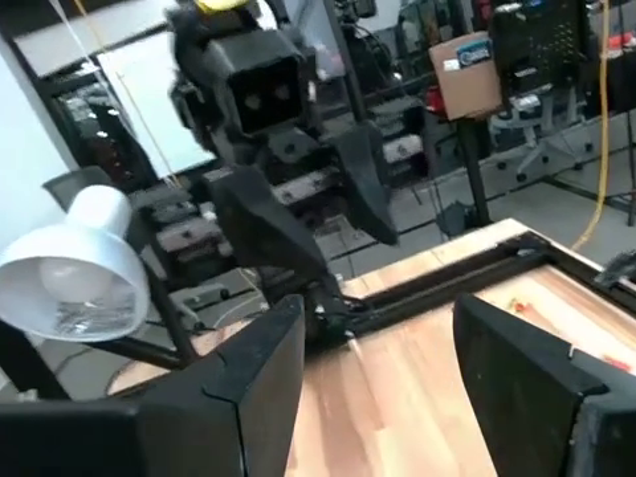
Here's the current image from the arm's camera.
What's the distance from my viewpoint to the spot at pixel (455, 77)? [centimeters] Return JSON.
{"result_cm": 202.8}
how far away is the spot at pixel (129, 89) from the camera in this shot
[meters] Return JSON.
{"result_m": 2.793}
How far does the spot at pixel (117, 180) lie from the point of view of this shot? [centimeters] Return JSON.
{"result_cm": 330.6}
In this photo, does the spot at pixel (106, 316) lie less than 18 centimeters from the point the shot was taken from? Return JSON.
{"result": false}
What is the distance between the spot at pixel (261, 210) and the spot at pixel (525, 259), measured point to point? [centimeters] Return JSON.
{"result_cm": 51.6}
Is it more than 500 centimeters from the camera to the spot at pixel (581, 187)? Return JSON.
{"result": false}
